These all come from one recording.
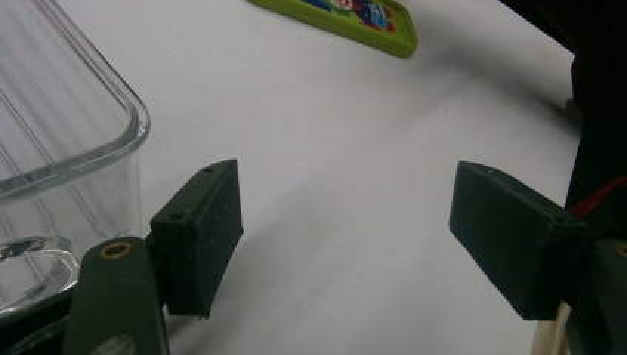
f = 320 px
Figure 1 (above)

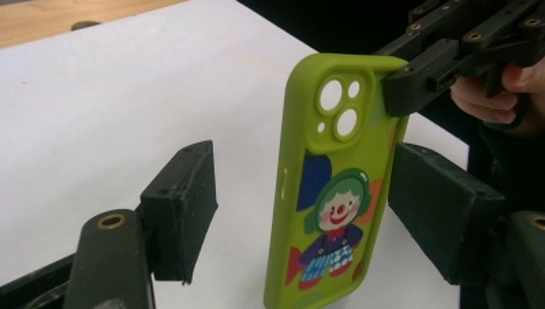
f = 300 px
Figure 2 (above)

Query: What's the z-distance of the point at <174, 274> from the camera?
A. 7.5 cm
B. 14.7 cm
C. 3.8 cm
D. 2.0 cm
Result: A. 7.5 cm
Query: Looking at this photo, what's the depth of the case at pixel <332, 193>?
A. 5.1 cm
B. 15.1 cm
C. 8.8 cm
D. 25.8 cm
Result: B. 15.1 cm
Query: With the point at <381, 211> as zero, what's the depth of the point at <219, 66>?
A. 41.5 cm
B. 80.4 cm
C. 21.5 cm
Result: C. 21.5 cm
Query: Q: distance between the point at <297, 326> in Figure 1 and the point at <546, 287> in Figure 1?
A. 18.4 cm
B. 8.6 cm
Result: B. 8.6 cm
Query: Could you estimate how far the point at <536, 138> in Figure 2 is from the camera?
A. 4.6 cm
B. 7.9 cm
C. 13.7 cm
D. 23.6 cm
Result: D. 23.6 cm
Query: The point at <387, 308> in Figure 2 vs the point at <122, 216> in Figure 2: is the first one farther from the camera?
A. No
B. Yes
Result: B. Yes
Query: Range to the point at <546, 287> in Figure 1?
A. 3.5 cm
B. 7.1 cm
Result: B. 7.1 cm
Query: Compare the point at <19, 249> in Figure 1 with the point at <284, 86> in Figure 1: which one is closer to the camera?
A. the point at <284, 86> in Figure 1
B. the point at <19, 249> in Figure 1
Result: B. the point at <19, 249> in Figure 1
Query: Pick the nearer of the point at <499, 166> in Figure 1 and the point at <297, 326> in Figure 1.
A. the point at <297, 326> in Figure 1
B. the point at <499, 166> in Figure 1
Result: A. the point at <297, 326> in Figure 1
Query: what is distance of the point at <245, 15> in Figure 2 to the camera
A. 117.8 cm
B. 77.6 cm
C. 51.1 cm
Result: C. 51.1 cm
